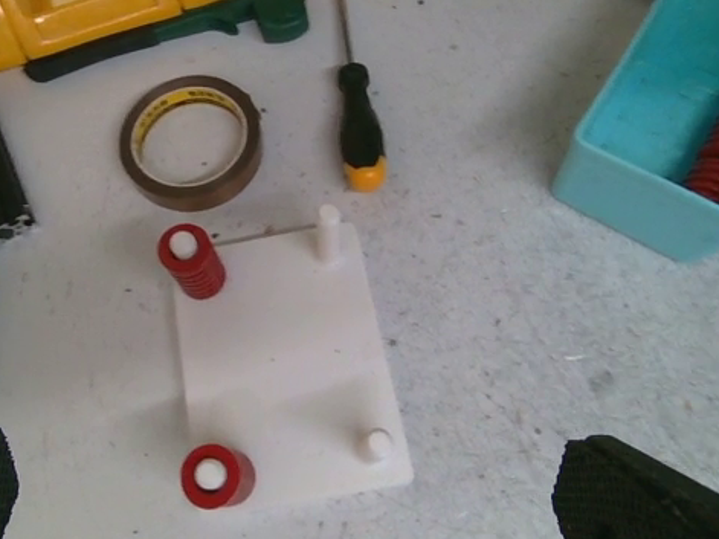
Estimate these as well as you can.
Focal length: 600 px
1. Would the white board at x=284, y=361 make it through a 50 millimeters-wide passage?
no
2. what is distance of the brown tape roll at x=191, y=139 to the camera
430 millimeters.
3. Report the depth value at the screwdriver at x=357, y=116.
Its depth is about 394 millimeters.
